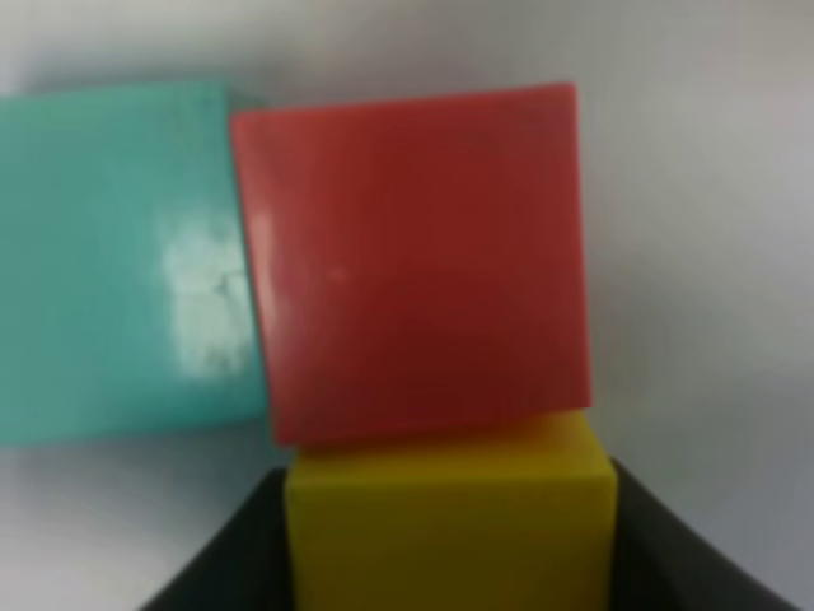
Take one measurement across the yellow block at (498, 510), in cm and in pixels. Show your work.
True size ≈ 4.2 cm
Edges: (286, 510), (616, 510)
Apparent size = 616 − 286 = 330 px
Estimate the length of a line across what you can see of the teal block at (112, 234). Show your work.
True size ≈ 4.4 cm
Edges: (98, 90), (133, 432)
Apparent size = √((133 − 98)² + (432 − 90)²) = 344 px
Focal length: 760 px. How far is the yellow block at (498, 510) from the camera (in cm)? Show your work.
Distance = focal length × true size ÷ apparent size = 760 × 4.2 ÷ 330 = 9.7 cm
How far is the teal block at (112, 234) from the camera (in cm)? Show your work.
Distance = focal length × true size ÷ apparent size = 760 × 4.4 ÷ 344 = 9.7 cm
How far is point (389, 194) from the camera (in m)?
0.091
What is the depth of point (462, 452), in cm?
10.0
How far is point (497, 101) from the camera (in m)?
0.089
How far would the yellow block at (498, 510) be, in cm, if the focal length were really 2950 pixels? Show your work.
Distance = focal length × true size ÷ apparent size = 2950 × 4.2 ÷ 330 = 37.5 cm
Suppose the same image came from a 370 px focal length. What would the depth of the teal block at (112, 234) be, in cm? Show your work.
Distance = focal length × true size ÷ apparent size = 370 × 4.4 ÷ 344 = 4.7 cm
